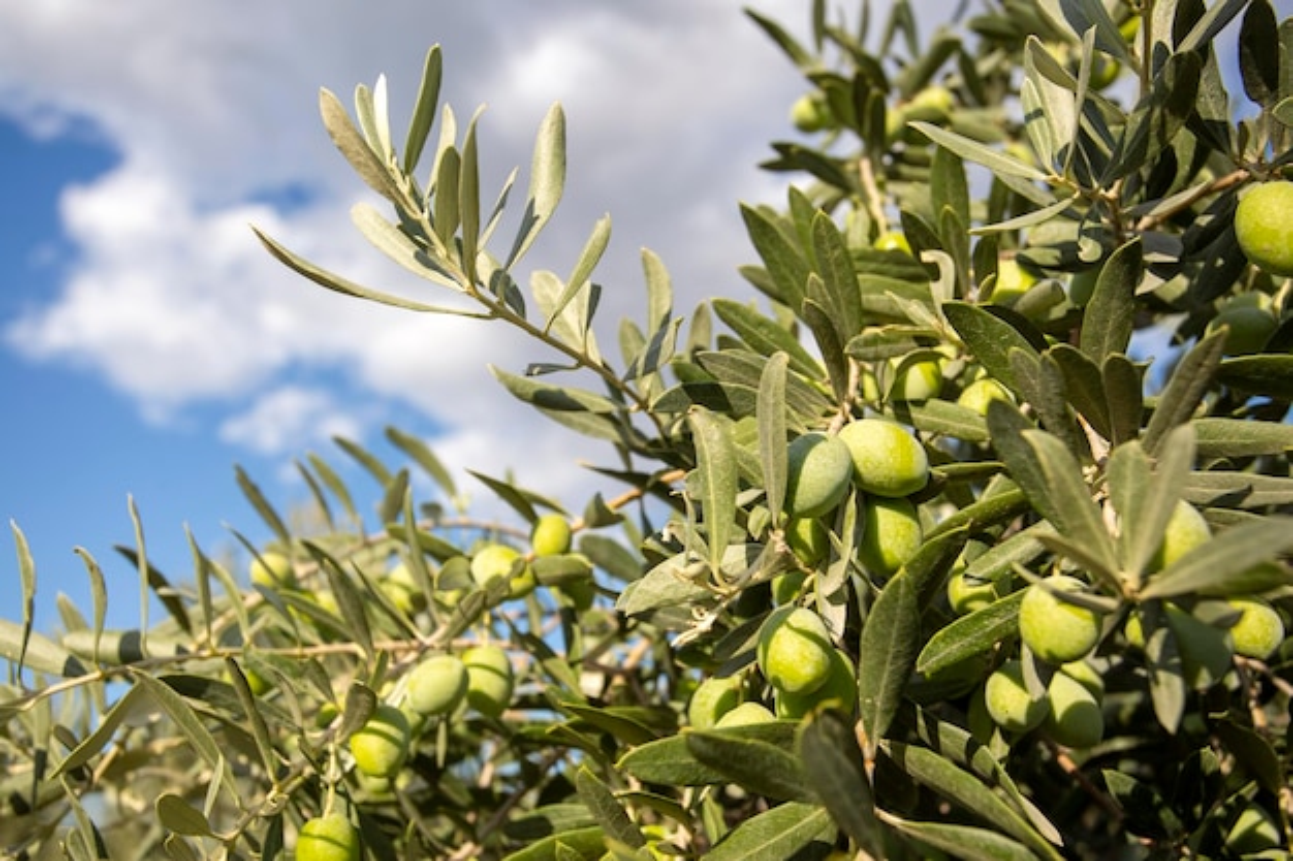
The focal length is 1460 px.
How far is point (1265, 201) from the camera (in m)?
0.41
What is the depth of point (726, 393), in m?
0.46
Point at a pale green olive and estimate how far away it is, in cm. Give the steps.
Pixel: (794, 649)
Edge pixels: (787, 608), (802, 692)
Size in pixels = √((802 - 787)² + (692 - 608)²) = 85 px
True size ≈ 2.2 cm
Distance from the camera = focal length × true size / size in pixels = 1460 × 2.2 / 85 = 37.8 cm
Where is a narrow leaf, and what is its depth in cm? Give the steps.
Pixel: (887, 655)
Edge pixels: (870, 746), (901, 572)
Size in pixels = √((901 - 870)² + (746 - 572)²) = 177 px
True size ≈ 4.5 cm
Distance from the camera = focal length × true size / size in pixels = 1460 × 4.5 / 177 = 37.1 cm
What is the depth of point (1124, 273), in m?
0.39
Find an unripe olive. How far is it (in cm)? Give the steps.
Pixel: (885, 457)
Edge pixels: (845, 426), (924, 486)
Size in pixels = √((924 - 845)² + (486 - 426)²) = 99 px
True size ≈ 2.7 cm
Distance from the camera = focal length × true size / size in pixels = 1460 × 2.7 / 99 = 39.8 cm
